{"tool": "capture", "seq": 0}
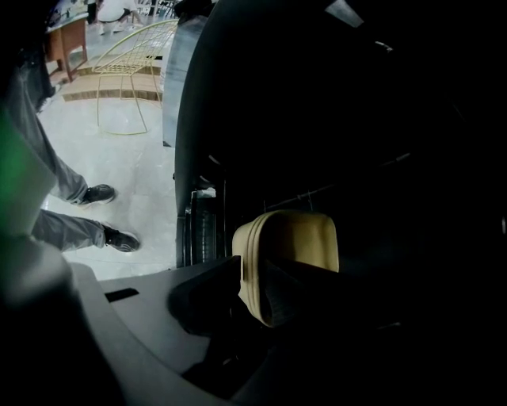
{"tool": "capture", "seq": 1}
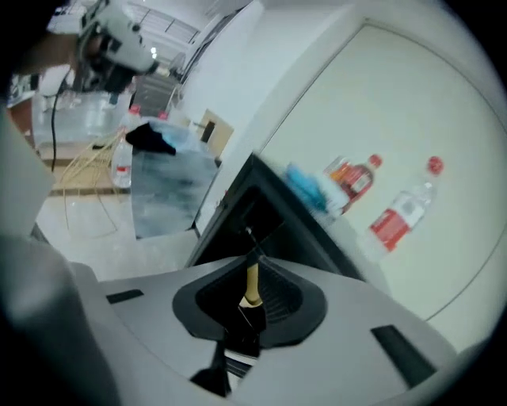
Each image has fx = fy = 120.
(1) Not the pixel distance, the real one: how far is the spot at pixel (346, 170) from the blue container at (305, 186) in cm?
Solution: They're about 15.3 cm apart.
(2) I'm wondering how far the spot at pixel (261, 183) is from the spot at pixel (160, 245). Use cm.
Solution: Close to 111.8 cm.
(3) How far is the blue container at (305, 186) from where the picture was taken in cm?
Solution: 18.8 cm, roughly.
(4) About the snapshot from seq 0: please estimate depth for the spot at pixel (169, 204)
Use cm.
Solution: Around 65.7 cm.
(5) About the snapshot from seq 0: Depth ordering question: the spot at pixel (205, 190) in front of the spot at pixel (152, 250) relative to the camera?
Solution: yep
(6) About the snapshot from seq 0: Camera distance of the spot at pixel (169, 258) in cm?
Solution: 57.9 cm, roughly.
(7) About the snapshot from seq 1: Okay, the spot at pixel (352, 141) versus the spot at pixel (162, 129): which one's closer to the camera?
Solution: Going with the spot at pixel (352, 141).
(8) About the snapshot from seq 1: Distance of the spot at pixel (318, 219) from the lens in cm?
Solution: Approximately 11.4 cm.
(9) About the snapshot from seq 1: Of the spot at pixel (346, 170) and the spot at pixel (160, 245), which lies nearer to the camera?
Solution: The spot at pixel (346, 170).
